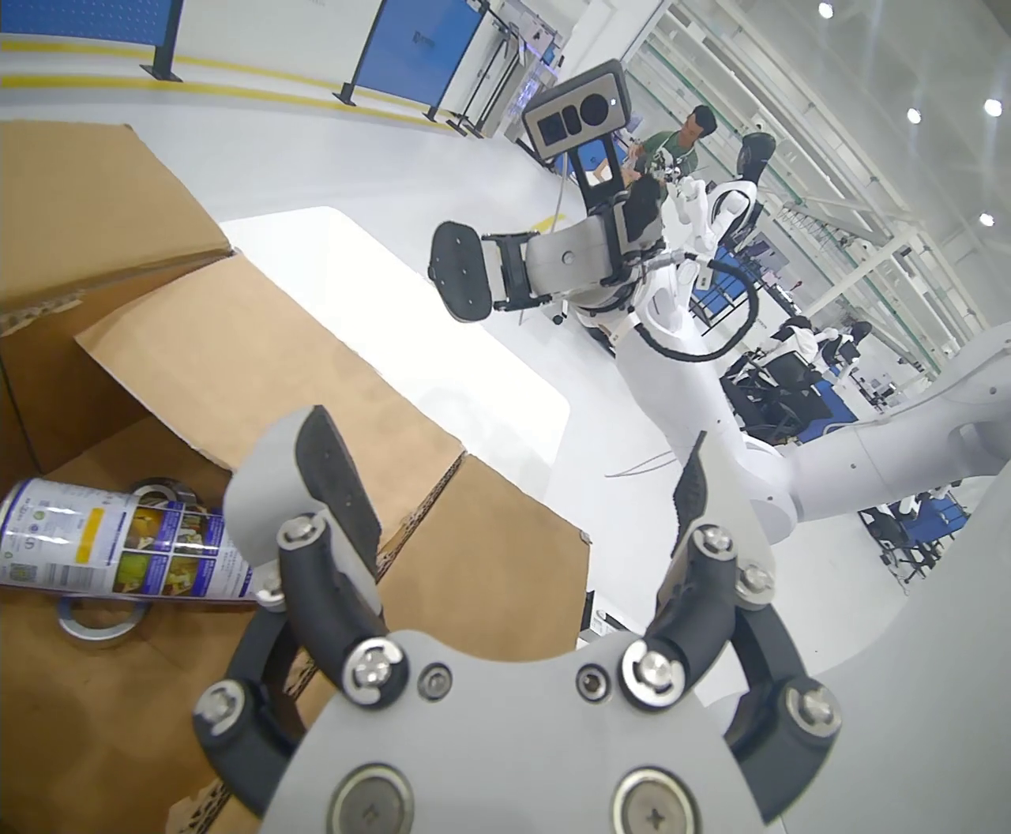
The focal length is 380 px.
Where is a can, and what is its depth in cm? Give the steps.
Position in the image: (177, 539)
Opposite edges: (122, 597), (129, 494)
Size in the image = sqrt((129 - 122)**2 + (597 - 494)**2) = 103 px
True size ~ 6.1 cm
Distance = focal length * true size / size in the image = 380 * 6.1 / 103 = 22.5 cm
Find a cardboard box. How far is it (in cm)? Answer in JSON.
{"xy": [148, 351], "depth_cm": 21.9}
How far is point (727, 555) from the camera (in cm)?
7.8
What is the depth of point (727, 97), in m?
4.764
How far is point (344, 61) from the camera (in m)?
2.405
